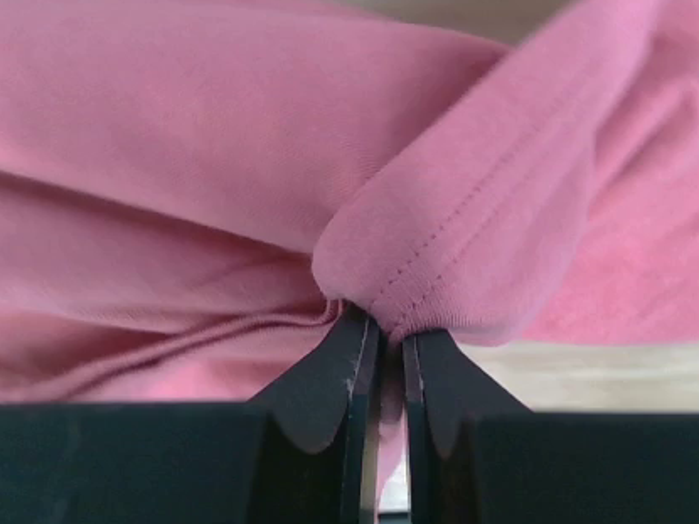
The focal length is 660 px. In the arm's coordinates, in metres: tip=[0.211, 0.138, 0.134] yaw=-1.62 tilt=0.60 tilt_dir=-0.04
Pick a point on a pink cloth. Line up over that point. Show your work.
Pink cloth: pixel (137, 177)
Spot straight below the gripper: (400, 193)
Error right in the picture ≈ -0.076 m
Error up in the picture ≈ 0.020 m
Picture right, in the arm's axes = (cos(yaw), sin(yaw)) = (cos(-1.62), sin(-1.62)) = (-0.049, -0.999)
Picture up, in the arm's axes = (-sin(yaw), cos(yaw)) = (0.999, -0.049)
Move = error right * picture right + error up * picture up = -0.076 * (-0.049, -0.999) + 0.020 * (0.999, -0.049) = (0.024, 0.075) m
Target = tip + move = (0.211, 0.138) + (0.024, 0.075) = (0.235, 0.213) m
Length of the move = sqrt(0.024^2 + 0.075^2) = 0.079 m
Already lined up (within 0.02 m)? 0.079 >= 0.02, so no
